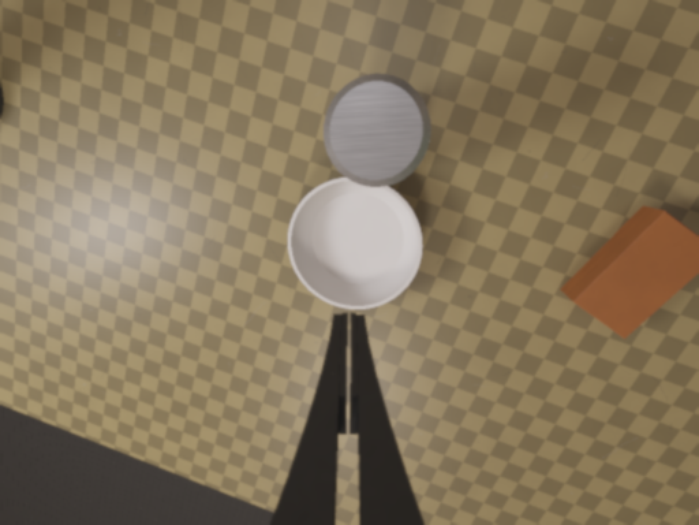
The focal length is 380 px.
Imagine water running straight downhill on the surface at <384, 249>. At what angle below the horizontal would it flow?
roughly 0 deg
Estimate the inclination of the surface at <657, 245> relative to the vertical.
roughly 90 deg
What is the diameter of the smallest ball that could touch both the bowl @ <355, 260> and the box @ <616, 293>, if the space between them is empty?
roughly 123 mm
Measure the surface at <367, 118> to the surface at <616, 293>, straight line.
roughly 242 mm
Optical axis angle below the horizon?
roughly 71 deg
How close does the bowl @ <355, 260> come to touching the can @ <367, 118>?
roughly 6 mm
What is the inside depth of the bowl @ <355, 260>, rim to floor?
roughly 24 mm
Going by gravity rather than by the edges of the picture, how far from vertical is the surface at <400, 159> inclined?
roughly 89 deg
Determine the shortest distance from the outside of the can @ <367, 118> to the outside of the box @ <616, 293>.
roughly 165 mm
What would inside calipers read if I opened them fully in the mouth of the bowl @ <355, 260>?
roughly 105 mm
